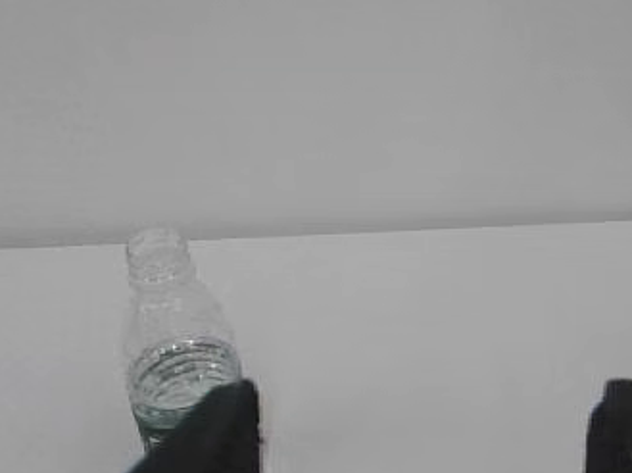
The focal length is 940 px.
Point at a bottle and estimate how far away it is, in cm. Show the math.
Location: (179, 352)
Edge pixels: (124, 345), (227, 321)
Size in pixels = √((227 - 124)² + (345 - 321)²) = 106 px
Actual size ≈ 5.2 cm
Distance = focal length · actual size / size in pixels = 940 · 5.2 / 106 = 46.1 cm
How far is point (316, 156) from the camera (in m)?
0.752
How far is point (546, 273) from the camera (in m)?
0.719
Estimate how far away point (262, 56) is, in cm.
69.9
